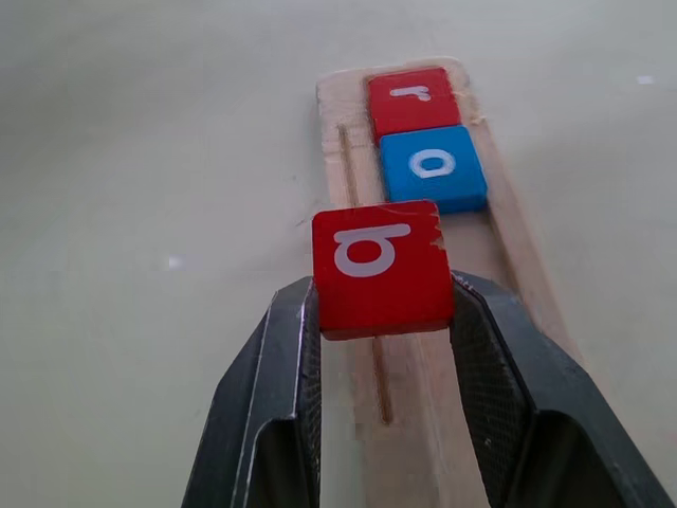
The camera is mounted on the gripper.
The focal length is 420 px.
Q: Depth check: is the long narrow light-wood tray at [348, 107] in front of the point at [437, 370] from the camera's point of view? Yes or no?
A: No.
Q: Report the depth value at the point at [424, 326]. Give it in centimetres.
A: Approximately 9.2 cm.
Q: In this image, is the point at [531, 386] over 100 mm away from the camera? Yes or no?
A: No.
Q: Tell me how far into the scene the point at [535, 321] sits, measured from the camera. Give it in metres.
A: Approximately 0.107 m.
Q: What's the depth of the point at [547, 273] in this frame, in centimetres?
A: Approximately 11.2 cm.
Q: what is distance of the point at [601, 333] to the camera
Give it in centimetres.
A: Approximately 10.3 cm.
